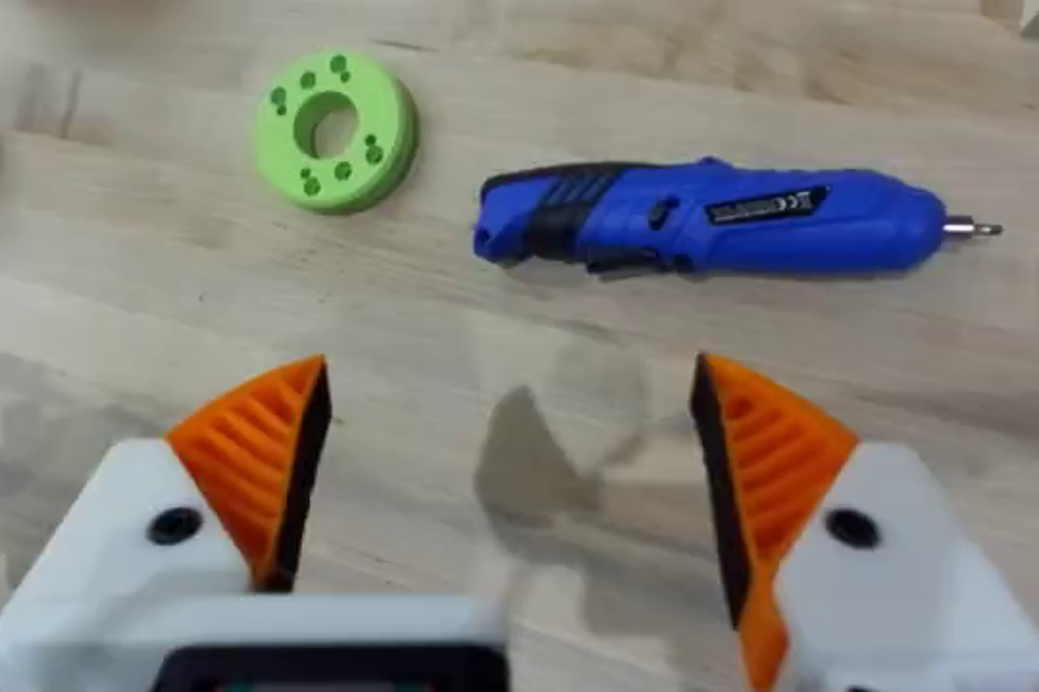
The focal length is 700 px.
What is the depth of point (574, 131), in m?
0.367
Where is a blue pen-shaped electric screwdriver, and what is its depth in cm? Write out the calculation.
Pixel: (716, 218)
Edges: (482, 213), (970, 218)
Apparent span = √((970 - 482)² + (218 - 213)²) = 488 px
True span ≈ 21.7 cm
Depth = focal length × true span / apparent span = 700 × 21.7 / 488 = 31.1 cm
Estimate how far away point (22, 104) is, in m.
0.455
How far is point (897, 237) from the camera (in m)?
0.289
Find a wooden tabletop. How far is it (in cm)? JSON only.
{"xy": [101, 289], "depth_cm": 42.5}
